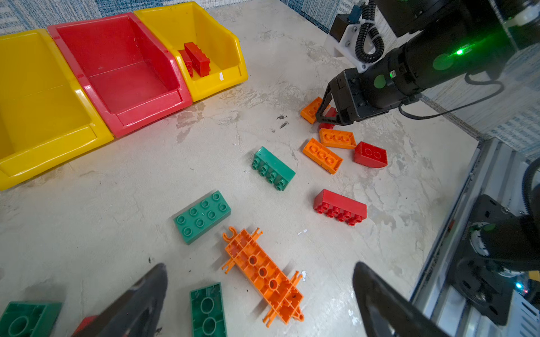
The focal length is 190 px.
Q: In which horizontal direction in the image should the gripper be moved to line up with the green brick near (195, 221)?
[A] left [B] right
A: [A]
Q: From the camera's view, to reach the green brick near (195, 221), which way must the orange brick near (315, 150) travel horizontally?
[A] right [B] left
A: [B]
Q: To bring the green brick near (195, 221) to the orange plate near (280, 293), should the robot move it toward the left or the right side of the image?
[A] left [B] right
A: [B]
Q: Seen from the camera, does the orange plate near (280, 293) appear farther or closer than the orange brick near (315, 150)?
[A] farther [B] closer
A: [B]
